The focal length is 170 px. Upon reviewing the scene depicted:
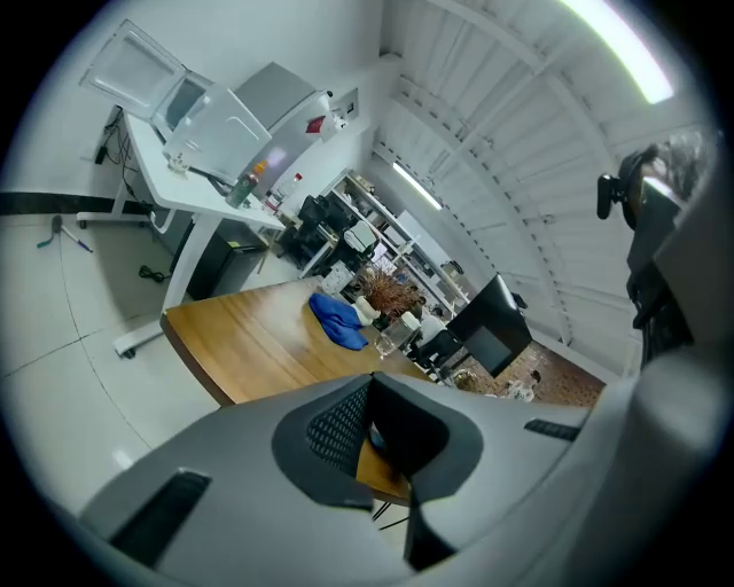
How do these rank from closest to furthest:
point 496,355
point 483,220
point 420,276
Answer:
point 496,355 < point 483,220 < point 420,276

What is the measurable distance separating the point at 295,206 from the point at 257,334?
3055 millimetres

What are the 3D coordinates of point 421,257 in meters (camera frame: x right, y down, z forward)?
(1.239, -0.807, 3.881)

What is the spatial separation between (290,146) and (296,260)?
2162 millimetres

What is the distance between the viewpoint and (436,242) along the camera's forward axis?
4.065 m

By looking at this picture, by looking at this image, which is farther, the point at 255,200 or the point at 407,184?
the point at 407,184

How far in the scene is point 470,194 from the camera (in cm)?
246.9

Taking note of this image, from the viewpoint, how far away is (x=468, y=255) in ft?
12.659

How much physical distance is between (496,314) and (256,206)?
2.115 meters

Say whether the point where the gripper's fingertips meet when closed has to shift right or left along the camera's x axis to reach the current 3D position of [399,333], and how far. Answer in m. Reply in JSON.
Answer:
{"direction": "right", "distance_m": 0.095}

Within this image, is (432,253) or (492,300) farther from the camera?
(432,253)

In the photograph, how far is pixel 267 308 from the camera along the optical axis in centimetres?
30.0

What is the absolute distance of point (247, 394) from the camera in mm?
156

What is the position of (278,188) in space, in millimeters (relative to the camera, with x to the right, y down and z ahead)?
(-391, -452, 641)

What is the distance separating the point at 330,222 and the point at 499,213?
2995 mm

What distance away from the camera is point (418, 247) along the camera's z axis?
11.871ft

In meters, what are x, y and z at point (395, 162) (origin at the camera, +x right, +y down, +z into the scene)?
(0.484, -2.328, 2.659)

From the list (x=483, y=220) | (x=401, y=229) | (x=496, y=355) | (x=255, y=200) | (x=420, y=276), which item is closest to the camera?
(x=255, y=200)

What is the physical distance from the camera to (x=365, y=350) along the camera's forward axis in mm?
498

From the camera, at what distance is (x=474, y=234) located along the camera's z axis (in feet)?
10.971

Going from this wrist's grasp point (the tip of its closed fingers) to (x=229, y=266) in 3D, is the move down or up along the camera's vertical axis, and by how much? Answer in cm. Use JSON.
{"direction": "up", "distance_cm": 19.8}

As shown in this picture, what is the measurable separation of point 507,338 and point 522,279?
7.177 ft

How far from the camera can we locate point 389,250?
11.549 feet

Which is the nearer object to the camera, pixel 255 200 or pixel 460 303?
pixel 255 200

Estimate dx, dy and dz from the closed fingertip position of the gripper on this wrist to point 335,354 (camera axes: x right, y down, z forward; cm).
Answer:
(-7.9, 8.5, 25.5)

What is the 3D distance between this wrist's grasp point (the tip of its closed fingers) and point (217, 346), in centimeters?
20.0

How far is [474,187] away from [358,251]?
2.194m
